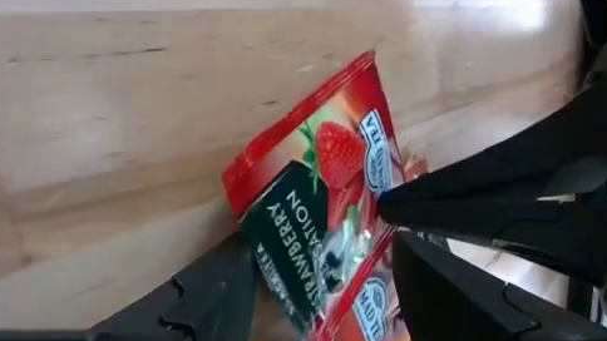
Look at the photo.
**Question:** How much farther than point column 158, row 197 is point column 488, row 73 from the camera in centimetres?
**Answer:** 10.8 cm

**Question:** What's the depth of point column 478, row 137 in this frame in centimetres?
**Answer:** 19.6 cm

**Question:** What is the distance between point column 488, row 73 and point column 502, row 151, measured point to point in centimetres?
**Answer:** 8.6 cm

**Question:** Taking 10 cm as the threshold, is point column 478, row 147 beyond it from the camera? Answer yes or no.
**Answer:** yes

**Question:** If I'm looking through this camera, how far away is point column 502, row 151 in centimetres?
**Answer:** 12.4 cm

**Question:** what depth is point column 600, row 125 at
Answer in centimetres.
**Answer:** 11.0 cm

